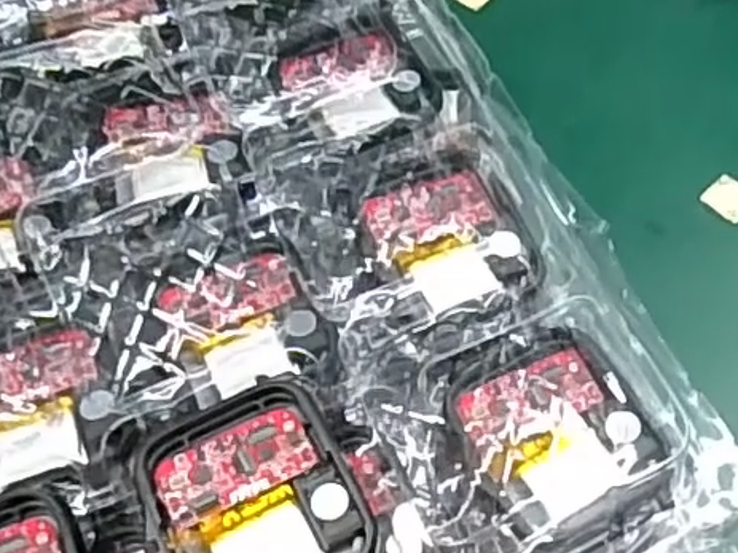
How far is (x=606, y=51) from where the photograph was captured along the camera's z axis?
35.3 cm

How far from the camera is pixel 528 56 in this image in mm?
352

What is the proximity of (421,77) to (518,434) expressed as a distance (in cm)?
10.1

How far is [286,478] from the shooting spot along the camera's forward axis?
0.174 metres

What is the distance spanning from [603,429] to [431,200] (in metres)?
0.070

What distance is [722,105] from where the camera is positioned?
0.334 meters

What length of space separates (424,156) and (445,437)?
0.244 feet

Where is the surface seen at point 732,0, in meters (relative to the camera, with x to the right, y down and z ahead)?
(0.146, -0.109, 0.357)

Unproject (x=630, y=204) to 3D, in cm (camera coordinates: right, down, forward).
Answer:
(9.2, -2.4, 30.9)

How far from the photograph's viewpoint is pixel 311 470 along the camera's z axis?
0.567ft

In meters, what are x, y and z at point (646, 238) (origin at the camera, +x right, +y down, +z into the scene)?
(0.095, -0.013, 0.300)

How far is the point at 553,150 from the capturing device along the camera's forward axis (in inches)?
12.80

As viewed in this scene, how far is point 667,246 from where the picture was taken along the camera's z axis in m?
0.299

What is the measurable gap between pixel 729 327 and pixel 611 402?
0.119 meters

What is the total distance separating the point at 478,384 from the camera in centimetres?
19.2

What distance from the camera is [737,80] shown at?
340 mm
